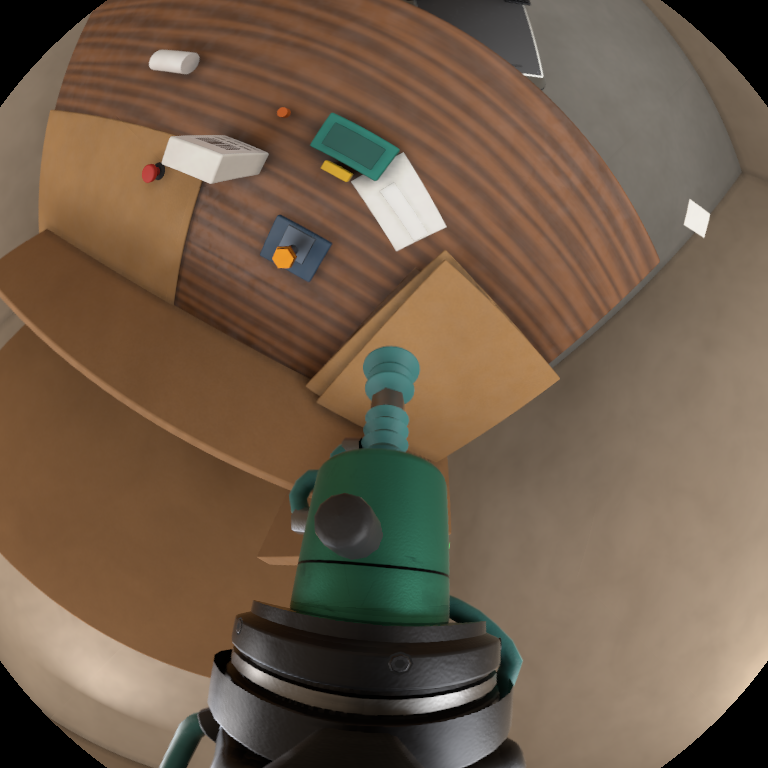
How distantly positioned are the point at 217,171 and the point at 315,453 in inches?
25.53

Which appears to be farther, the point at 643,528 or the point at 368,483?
the point at 643,528

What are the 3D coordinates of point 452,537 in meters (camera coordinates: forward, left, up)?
(1.695, -0.461, -1.034)

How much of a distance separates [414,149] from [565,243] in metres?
0.383

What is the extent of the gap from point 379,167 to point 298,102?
23.0 cm

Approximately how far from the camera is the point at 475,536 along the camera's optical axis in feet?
5.058

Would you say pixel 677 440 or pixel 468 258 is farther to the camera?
pixel 677 440

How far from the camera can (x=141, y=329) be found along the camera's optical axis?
22.09 inches

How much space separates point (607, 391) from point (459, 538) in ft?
4.195

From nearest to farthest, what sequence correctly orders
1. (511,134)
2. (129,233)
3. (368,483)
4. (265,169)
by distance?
(368,483), (511,134), (265,169), (129,233)

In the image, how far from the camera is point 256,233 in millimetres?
543

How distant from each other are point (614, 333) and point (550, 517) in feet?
3.641

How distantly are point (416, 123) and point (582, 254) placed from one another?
0.461m

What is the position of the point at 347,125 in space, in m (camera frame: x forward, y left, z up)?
(0.359, 0.065, 0.462)

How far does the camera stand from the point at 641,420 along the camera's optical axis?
3.162 feet

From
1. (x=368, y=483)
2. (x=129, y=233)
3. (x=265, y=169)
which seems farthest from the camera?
(x=129, y=233)

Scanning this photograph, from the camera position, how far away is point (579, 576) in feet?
2.852

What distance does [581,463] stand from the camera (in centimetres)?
118.2

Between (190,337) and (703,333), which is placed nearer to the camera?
(190,337)

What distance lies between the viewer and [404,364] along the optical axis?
117 mm

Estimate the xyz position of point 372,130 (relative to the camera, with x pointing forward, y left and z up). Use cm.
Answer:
(38.8, 2.2, 47.8)

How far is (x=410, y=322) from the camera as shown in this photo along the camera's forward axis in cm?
59.7

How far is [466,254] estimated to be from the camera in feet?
1.819
